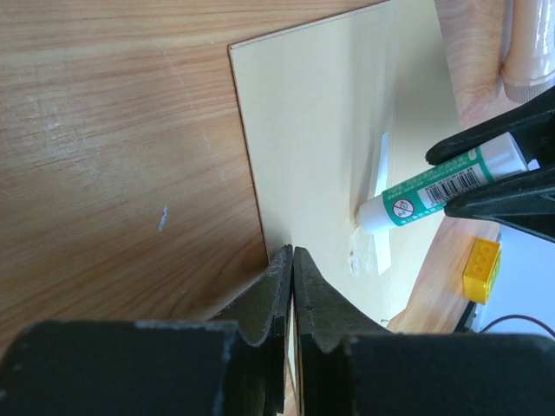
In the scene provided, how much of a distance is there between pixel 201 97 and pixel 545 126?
14.3 cm

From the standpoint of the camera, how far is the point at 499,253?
51.6 centimetres

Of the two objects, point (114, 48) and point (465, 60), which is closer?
point (114, 48)

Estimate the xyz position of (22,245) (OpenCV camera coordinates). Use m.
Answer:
(-0.053, 0.008, 0.079)

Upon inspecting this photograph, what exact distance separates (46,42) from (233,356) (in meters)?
0.073

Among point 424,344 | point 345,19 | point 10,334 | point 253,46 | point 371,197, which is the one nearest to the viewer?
point 424,344

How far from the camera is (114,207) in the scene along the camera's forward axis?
0.092 metres

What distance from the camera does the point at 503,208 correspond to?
152 mm

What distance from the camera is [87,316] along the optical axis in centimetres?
9.4

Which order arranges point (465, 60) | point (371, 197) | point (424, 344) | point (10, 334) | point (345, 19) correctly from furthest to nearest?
point (465, 60)
point (371, 197)
point (345, 19)
point (10, 334)
point (424, 344)

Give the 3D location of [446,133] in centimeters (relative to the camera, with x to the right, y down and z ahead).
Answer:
(12.5, -5.6, 27.2)

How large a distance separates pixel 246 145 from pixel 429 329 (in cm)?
39.6

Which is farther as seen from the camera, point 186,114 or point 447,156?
point 447,156

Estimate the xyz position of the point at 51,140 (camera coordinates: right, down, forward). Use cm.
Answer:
(-4.6, -1.4, 7.8)

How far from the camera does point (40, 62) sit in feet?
0.240

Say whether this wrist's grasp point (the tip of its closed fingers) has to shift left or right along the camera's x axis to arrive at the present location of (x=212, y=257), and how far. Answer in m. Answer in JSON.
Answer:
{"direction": "left", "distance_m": 0.026}

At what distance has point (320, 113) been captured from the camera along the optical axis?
0.147 m

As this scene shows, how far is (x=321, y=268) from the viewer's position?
0.584 feet

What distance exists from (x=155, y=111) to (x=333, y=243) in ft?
0.366

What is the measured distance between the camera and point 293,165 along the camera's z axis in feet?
0.468

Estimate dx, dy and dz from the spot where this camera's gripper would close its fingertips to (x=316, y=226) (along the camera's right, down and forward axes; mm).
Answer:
(12, -11, 16)

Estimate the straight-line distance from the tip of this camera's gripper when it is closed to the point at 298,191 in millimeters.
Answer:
25

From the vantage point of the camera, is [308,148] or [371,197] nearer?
[308,148]

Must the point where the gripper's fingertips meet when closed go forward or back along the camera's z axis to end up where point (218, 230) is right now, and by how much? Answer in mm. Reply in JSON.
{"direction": "back", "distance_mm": 27}

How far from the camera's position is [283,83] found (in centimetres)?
12.7

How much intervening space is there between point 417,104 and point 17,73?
202 millimetres

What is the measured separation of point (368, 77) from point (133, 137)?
117 mm
